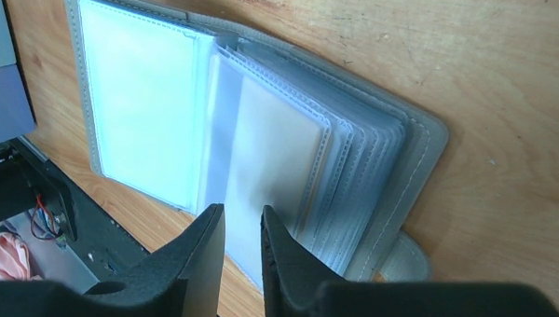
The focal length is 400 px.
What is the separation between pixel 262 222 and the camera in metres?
0.131

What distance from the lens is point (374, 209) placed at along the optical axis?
0.417 feet

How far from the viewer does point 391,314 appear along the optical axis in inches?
1.25

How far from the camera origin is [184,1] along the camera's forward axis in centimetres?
16.8

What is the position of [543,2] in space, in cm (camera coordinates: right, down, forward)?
(5.7, -3.4, 8.9)

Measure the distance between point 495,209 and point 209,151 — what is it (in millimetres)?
104

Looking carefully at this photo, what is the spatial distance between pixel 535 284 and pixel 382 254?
0.140 ft

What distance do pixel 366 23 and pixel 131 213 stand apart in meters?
0.242

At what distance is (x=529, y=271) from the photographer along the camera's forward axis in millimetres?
113

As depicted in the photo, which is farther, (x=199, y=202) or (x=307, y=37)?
(x=199, y=202)

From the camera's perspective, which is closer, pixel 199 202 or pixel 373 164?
pixel 373 164

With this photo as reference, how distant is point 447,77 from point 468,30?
0.50 inches

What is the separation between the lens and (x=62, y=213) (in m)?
0.405

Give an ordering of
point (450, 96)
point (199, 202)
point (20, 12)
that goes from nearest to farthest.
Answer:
point (450, 96), point (199, 202), point (20, 12)

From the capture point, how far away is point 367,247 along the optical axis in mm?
138

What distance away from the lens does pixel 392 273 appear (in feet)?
0.466

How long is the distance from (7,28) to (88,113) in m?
0.221

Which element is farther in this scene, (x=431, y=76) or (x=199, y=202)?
(x=199, y=202)

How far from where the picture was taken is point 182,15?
151mm

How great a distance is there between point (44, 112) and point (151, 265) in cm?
33.4

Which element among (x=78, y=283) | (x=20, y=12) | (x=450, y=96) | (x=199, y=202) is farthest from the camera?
(x=78, y=283)

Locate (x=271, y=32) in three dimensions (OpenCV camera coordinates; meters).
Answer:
(-0.003, -0.045, 0.143)

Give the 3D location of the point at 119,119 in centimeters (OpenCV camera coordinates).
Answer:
(-7.4, -1.8, 18.1)
